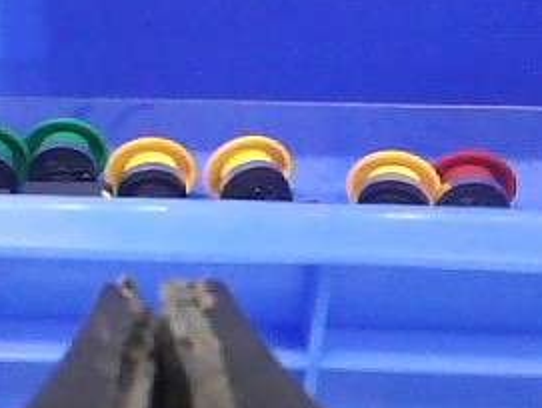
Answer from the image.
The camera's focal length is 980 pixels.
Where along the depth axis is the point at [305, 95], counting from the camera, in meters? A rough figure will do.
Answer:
Roughly 0.51 meters from the viewpoint.
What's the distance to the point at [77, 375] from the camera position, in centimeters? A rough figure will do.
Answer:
The point at [77, 375] sits about 9 centimeters away.
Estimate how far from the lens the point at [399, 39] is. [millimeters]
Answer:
494 millimeters or so.
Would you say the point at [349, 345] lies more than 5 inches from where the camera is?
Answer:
yes
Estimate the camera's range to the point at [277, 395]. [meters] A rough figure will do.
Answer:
Close to 0.09 meters.
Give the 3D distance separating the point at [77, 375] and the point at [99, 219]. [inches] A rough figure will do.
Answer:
Around 3 inches.
